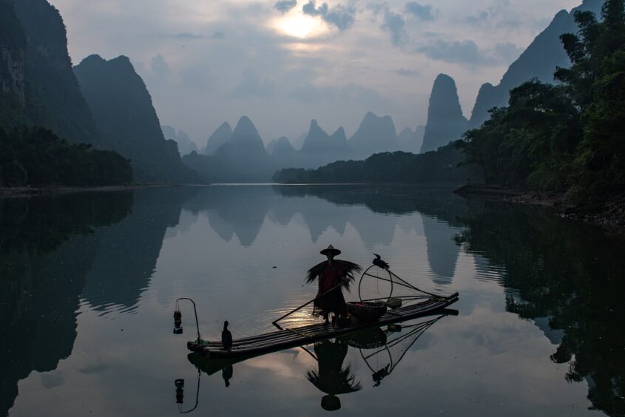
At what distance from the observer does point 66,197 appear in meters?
72.8

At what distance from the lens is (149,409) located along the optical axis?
8918 mm

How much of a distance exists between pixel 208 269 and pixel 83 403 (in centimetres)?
1256

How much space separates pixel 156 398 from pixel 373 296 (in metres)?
9.64

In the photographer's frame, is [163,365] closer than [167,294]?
Yes

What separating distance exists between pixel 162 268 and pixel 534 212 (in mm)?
36522

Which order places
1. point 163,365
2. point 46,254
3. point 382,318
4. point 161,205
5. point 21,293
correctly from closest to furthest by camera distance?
point 163,365 → point 382,318 → point 21,293 → point 46,254 → point 161,205

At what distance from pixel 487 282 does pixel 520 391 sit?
9830 millimetres

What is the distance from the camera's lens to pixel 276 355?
11514 millimetres

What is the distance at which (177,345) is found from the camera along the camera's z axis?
40.0ft

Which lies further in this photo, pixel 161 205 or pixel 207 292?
pixel 161 205

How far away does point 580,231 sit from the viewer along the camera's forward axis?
3200 centimetres

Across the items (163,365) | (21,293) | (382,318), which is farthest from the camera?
(21,293)

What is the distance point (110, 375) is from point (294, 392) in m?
3.86

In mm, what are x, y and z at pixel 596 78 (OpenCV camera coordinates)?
(23086, -10551, 43926)

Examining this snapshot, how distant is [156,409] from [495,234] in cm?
2794

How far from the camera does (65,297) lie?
53.8 ft

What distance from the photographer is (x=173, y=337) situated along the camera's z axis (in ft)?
41.8

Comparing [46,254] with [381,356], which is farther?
[46,254]

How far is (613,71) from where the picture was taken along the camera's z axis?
37.2 meters

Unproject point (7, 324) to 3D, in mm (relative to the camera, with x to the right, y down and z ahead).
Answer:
(-8018, 3065, 13409)

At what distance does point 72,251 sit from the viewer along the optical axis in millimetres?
25214

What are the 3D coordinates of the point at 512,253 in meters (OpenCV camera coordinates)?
(9.48, 2.16, 25.24)
